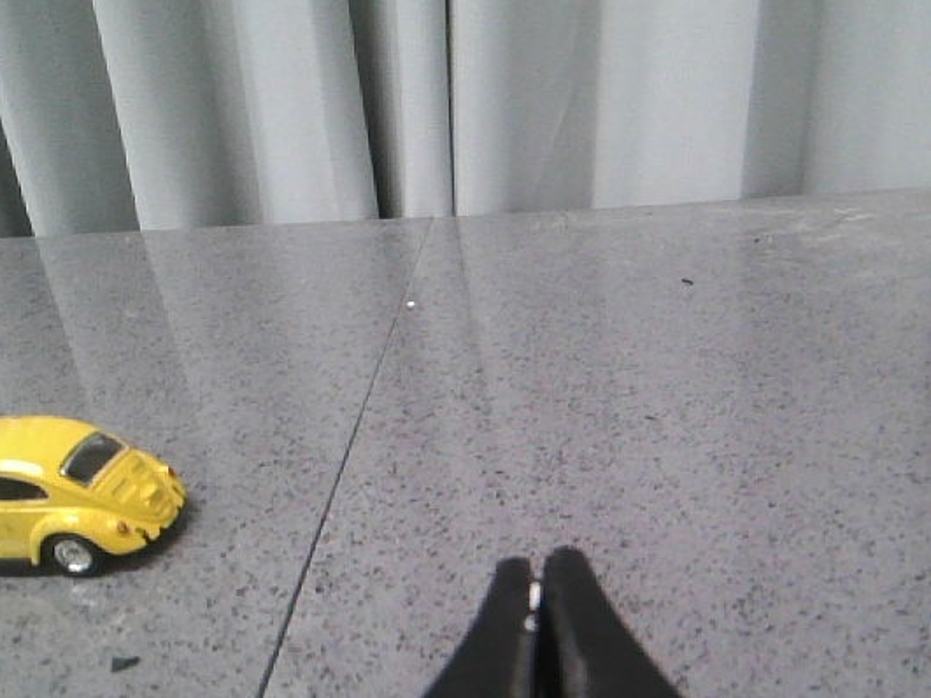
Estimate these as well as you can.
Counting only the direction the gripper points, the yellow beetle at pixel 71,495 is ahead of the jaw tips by 14.4 cm.
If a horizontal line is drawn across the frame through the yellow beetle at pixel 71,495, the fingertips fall below it.
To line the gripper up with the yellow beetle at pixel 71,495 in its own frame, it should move 14.9 cm to the left and 5.8 cm down.
